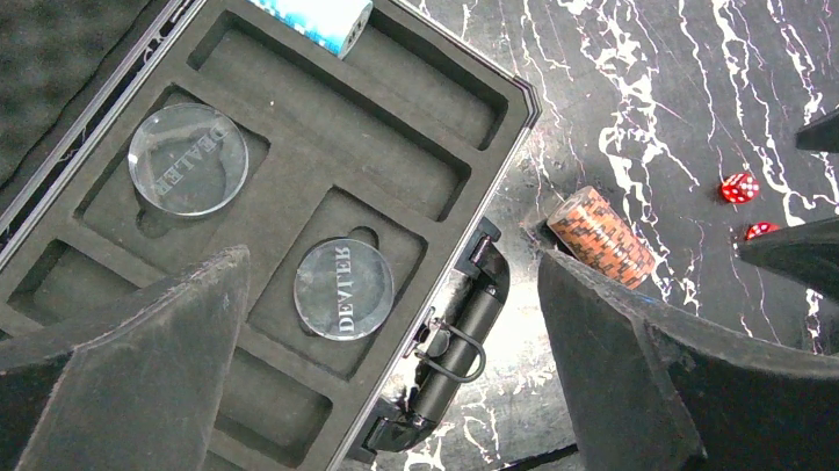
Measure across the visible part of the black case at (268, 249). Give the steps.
Physical span ≈ 21.7 cm
Edges: (77, 120), (409, 344)
Apparent span = sqrt((409 - 77)^2 + (344 - 120)^2) = 400 px
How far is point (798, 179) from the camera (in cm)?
41.1
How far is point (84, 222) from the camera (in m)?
0.270
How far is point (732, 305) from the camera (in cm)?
38.7
